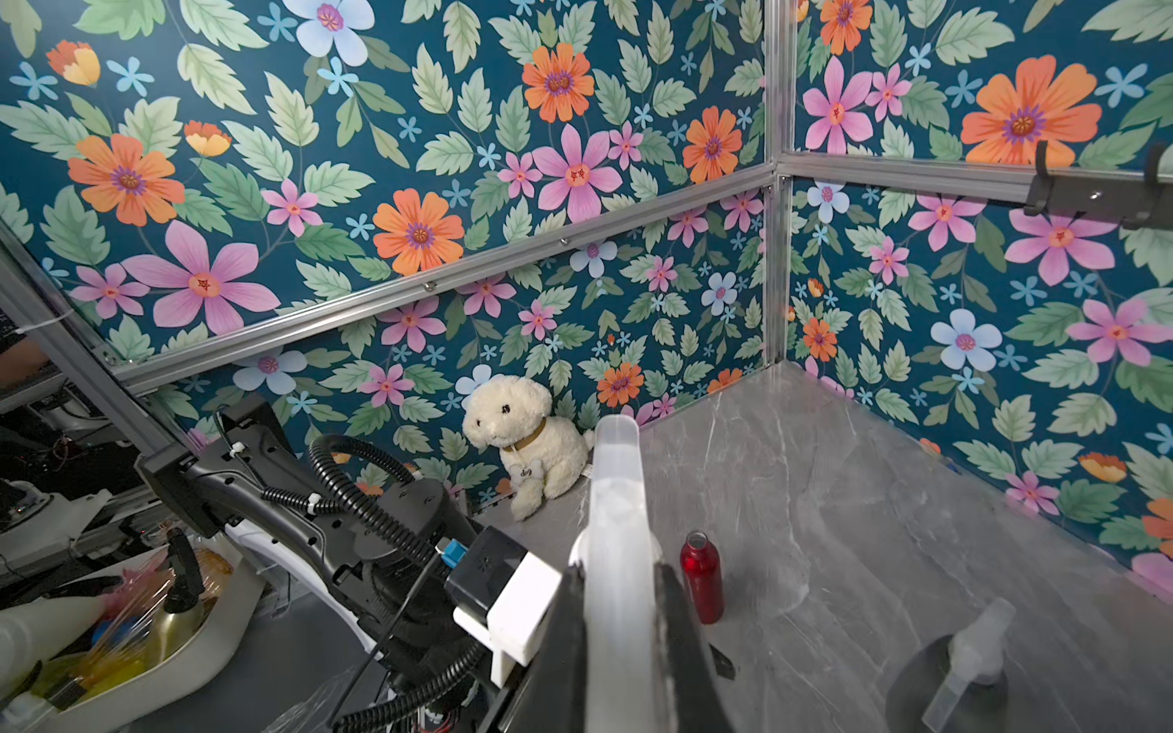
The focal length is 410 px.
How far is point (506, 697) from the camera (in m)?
0.212
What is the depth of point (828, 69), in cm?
62.8
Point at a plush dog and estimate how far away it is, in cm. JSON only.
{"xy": [539, 441], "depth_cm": 70.3}
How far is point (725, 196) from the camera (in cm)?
73.5
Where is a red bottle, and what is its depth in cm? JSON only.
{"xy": [698, 553], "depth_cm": 47.6}
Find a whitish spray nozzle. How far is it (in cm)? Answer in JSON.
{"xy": [975, 647], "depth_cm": 29.7}
